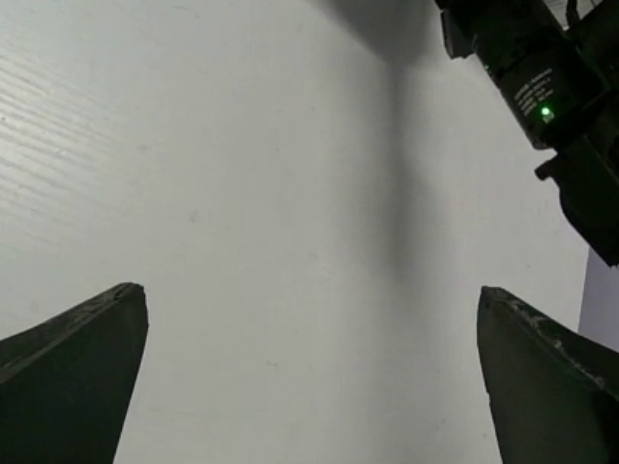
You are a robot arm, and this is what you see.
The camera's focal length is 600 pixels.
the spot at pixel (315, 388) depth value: 16.8 inches
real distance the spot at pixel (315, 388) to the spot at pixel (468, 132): 11.7 inches
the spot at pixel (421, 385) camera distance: 20.8 inches
